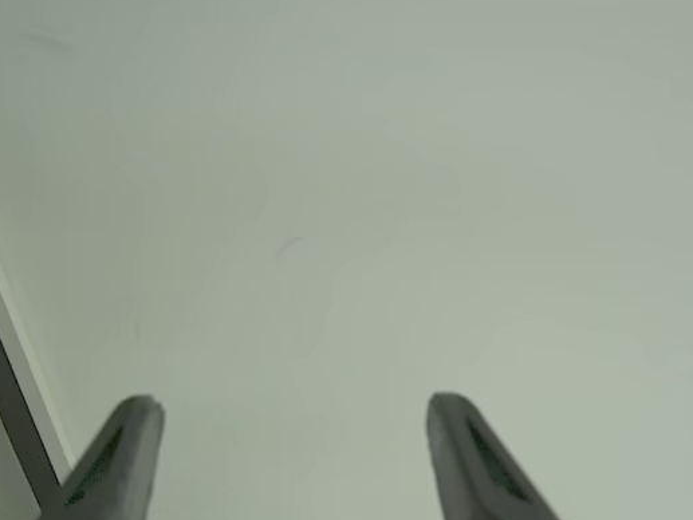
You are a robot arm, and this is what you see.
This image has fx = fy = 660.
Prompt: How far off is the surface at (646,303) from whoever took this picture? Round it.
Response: about 24 inches

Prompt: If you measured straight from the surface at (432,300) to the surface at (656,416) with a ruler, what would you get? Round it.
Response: about 10 inches

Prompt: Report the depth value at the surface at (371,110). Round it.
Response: about 23 inches

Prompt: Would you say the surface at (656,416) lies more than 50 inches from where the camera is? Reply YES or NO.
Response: NO

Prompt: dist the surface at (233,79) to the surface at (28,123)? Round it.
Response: about 8 inches

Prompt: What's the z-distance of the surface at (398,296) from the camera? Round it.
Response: about 25 inches

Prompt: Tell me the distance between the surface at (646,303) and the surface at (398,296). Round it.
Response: about 9 inches

